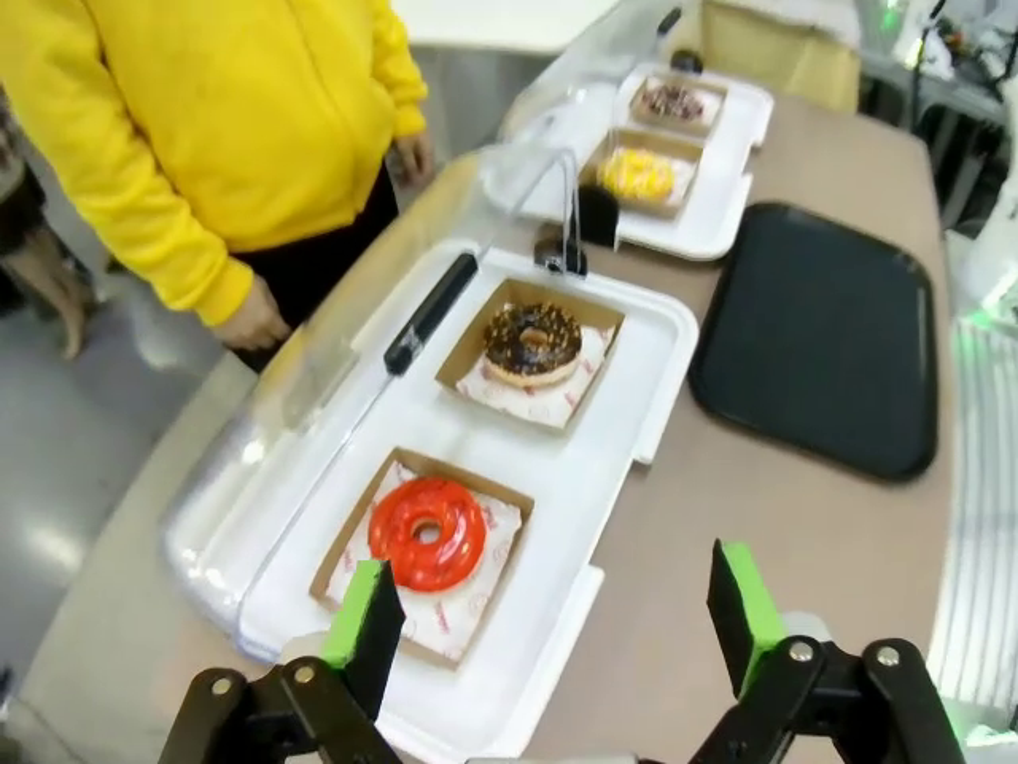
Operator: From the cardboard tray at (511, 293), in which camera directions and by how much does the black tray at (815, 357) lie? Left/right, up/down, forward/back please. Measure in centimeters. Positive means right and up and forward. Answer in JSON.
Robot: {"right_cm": 30.7, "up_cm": -6.5, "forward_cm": -4.8}
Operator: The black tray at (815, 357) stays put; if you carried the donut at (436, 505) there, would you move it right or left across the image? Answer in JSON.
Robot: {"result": "right"}
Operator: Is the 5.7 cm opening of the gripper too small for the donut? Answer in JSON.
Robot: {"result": true}
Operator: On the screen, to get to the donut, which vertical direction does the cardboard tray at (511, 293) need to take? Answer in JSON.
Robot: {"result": "down"}
